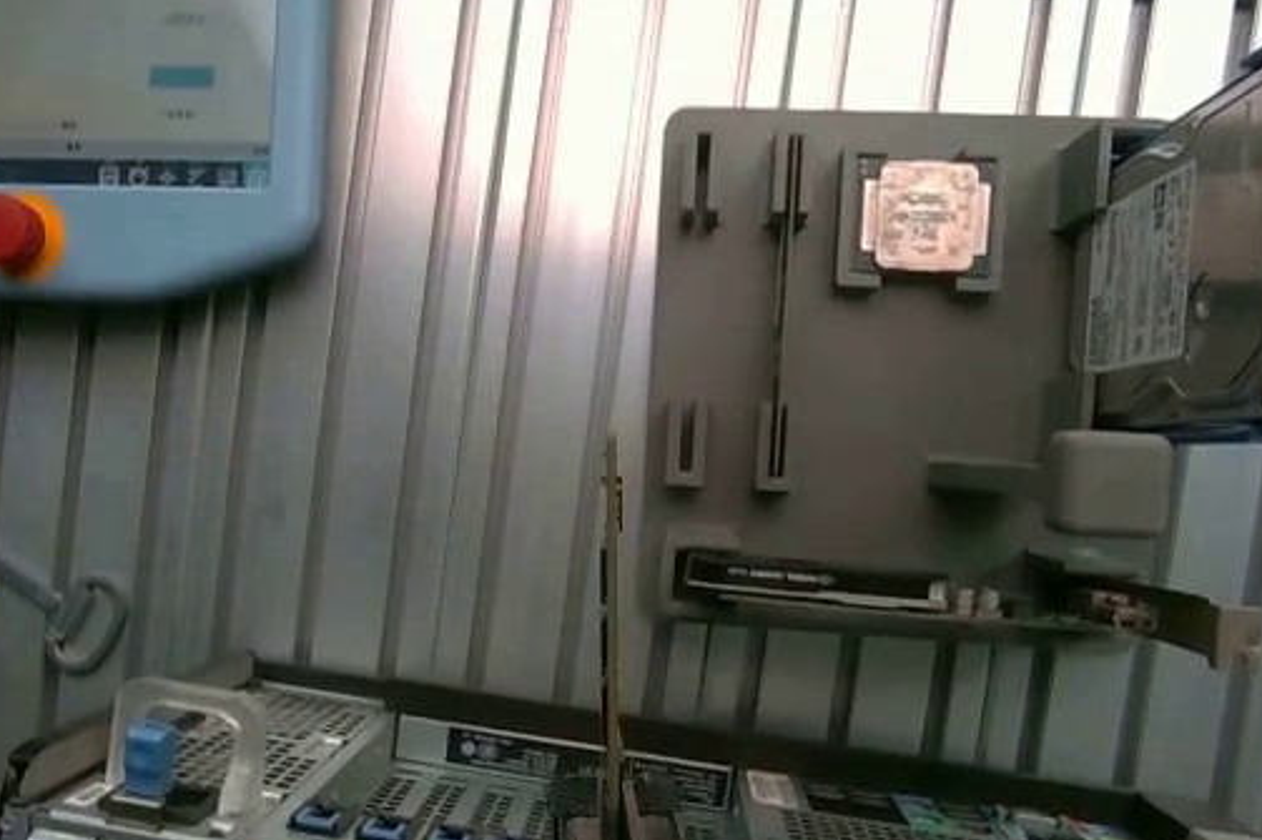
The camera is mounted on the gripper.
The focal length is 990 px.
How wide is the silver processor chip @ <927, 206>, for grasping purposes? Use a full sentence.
Measured across, the silver processor chip @ <927, 206> comes to 4.9 cm.
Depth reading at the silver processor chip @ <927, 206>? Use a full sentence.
Measured from the camera, the silver processor chip @ <927, 206> is 39.2 cm away.
